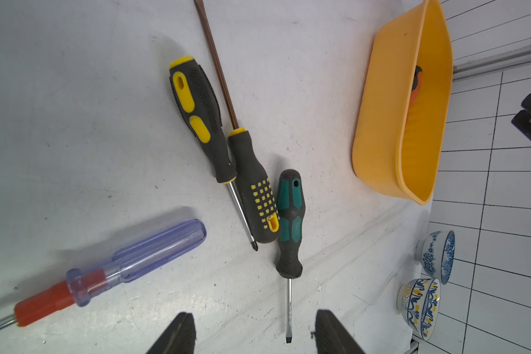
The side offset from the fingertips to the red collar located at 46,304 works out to 0.102 meters to the left.
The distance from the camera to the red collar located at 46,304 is 0.112 meters.
